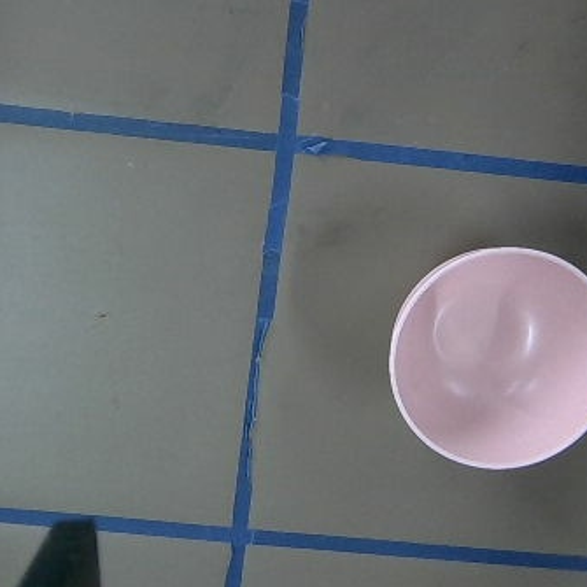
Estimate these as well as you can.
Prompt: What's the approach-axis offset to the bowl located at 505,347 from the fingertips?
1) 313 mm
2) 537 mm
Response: 1)

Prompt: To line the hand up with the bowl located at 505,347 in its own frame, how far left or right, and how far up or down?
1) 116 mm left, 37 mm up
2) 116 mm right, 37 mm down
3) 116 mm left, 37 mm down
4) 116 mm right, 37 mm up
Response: 2)

